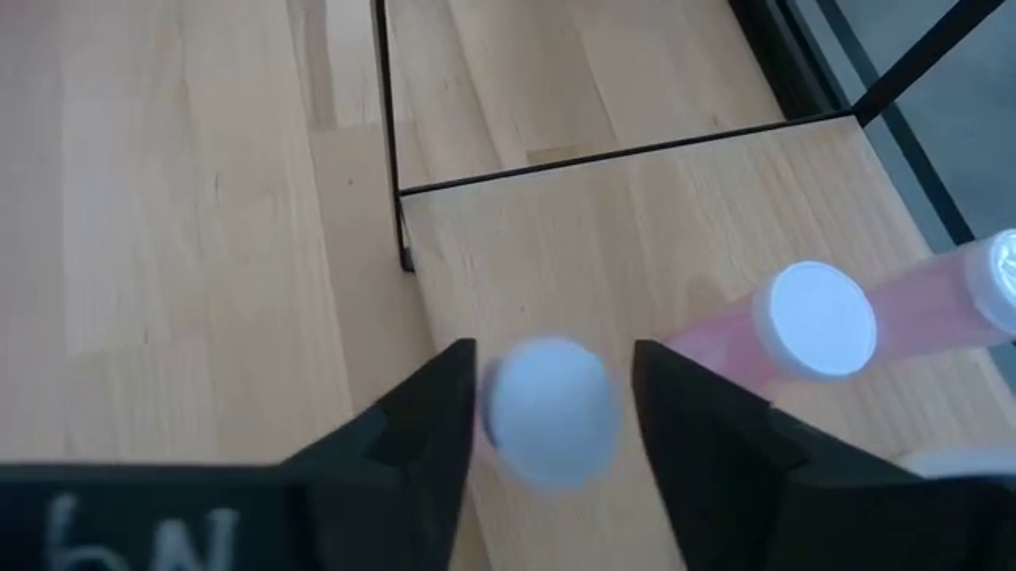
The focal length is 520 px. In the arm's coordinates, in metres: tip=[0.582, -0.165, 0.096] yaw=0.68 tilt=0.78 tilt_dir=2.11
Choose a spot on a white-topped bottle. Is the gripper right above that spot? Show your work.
White-topped bottle: pixel (548, 410)
Going straight down, the gripper lands at: (554, 366)
Error right in the image ≈ -0.003 m
Error up in the image ≈ -0.010 m
Image right, in the arm's axes = (cos(yaw), sin(yaw)) = (cos(0.68), sin(0.68)) = (0.778, 0.629)
Image up, in the arm's axes = (-sin(yaw), cos(yaw)) = (-0.629, 0.778)
Move = error right * image right + error up * image up = -0.003 * (0.778, 0.629) + (-0.010) * (-0.629, 0.778) = (0.004, -0.010) m
Target = tip + move = (0.582, -0.165) + (0.004, -0.010) = (0.586, -0.175) m
Distance to move = sqrt(0.004^2 + (-0.010)^2) = 0.011 m
Lined up (within 0.02 m)? 0.011 < 0.02, so yes
